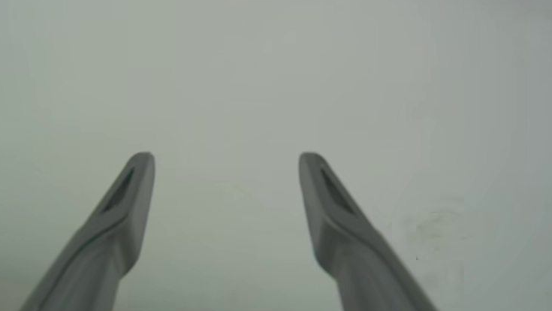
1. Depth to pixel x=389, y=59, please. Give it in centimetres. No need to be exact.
53 centimetres
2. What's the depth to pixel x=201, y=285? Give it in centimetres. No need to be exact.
60 centimetres
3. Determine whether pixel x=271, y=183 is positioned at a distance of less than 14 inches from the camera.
no
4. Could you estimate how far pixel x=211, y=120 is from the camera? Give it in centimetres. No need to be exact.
54 centimetres
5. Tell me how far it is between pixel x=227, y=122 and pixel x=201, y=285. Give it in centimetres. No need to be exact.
27 centimetres
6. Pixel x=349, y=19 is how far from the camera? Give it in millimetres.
517 millimetres
